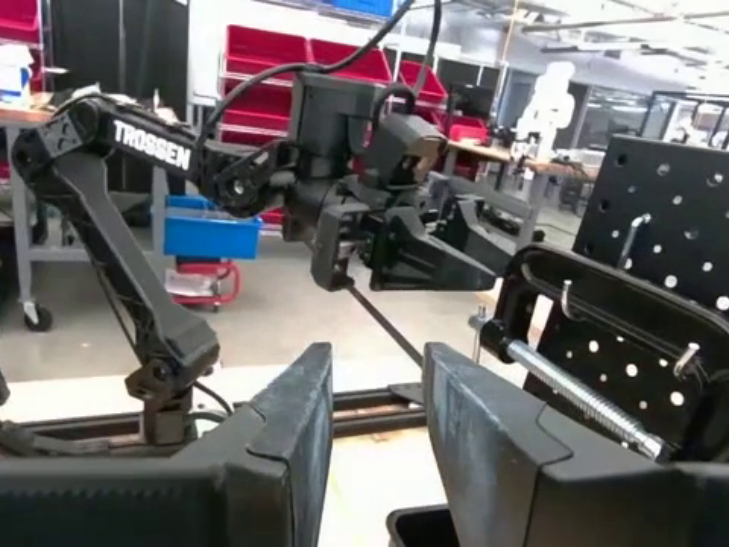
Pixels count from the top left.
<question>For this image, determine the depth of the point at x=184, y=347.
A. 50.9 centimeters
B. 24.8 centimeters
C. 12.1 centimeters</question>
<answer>A. 50.9 centimeters</answer>
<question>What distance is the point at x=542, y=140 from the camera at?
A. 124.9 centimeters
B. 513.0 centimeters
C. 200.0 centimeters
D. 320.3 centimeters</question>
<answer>D. 320.3 centimeters</answer>
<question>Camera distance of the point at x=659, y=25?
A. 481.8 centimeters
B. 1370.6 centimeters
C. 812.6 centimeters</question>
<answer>A. 481.8 centimeters</answer>
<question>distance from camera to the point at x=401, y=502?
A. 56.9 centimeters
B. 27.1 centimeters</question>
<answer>A. 56.9 centimeters</answer>
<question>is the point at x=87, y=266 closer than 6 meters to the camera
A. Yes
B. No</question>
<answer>A. Yes</answer>
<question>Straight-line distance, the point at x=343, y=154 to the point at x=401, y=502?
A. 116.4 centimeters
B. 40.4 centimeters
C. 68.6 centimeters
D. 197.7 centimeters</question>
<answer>B. 40.4 centimeters</answer>
